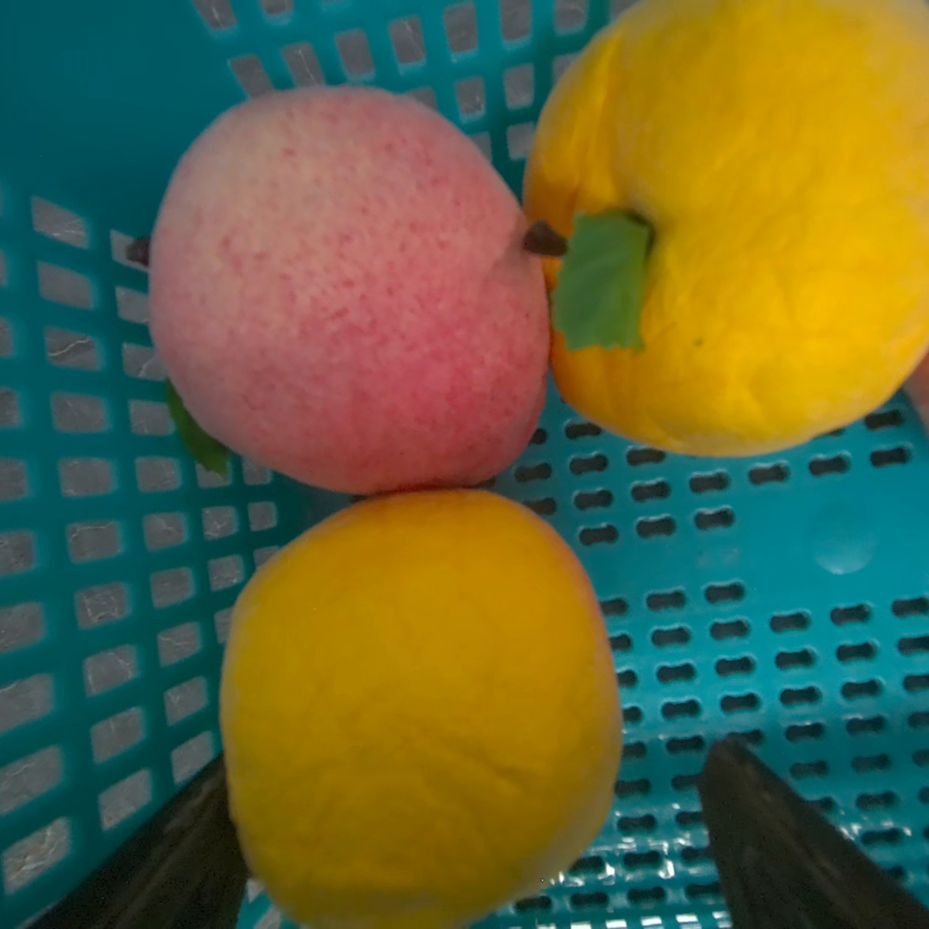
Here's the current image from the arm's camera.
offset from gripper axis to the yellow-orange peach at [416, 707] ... Left: 9 mm, up: 29 mm
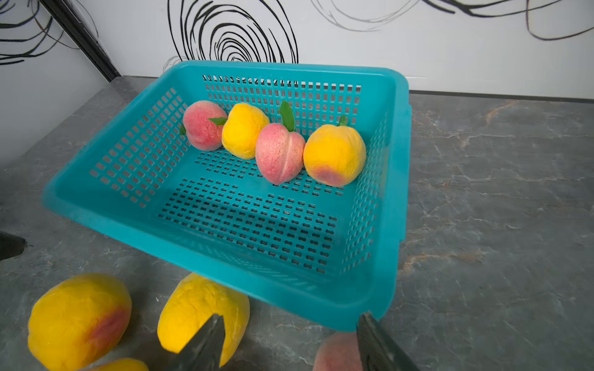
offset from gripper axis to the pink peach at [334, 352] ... Right: 27 mm, down: 84 mm
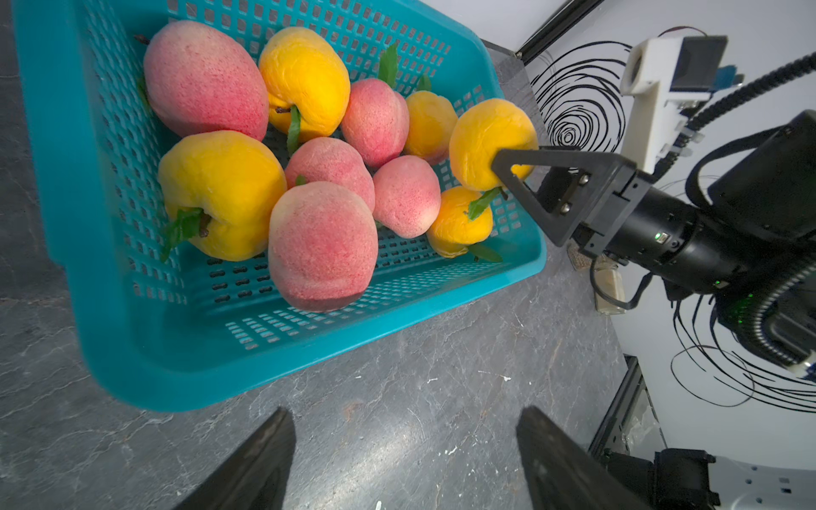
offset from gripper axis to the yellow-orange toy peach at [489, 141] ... Right: 70 mm, up: 62 mm
